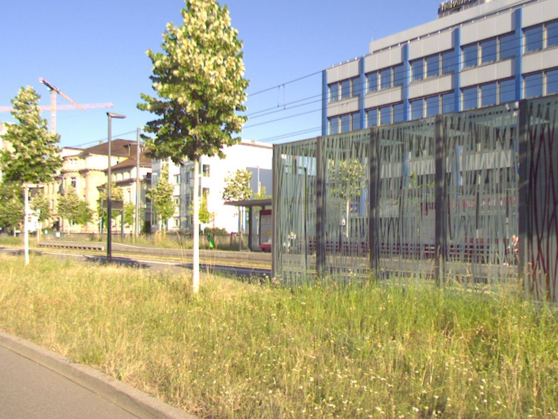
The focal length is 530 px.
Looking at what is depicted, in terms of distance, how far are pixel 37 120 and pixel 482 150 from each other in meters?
14.7

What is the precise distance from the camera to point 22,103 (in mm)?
17347

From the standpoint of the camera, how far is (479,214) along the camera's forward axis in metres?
6.59

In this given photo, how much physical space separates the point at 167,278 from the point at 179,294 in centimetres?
255

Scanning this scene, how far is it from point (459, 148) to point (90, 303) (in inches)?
272

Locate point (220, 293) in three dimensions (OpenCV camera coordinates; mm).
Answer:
(-1023, 1444, 9423)

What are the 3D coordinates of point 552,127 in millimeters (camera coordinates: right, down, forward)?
(3290, -960, 6149)

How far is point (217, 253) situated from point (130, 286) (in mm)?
17368

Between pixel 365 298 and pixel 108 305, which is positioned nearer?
pixel 365 298

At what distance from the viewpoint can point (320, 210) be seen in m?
8.98

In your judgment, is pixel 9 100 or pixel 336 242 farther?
pixel 9 100

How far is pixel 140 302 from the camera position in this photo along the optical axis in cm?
944

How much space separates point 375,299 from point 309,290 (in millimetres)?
1678

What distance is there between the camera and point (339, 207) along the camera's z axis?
8684 mm

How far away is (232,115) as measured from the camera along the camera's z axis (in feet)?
30.3

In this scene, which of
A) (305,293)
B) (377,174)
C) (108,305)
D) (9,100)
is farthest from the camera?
(9,100)

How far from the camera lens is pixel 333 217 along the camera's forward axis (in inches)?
343

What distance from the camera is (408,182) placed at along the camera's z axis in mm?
7534

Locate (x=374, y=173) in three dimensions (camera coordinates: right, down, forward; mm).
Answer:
(1473, -542, 8067)

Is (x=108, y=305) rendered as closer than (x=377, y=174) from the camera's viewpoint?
No

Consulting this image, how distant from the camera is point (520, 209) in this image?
6189 millimetres

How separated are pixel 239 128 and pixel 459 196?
162 inches

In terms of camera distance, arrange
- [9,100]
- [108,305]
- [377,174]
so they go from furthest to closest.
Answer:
[9,100] > [108,305] > [377,174]
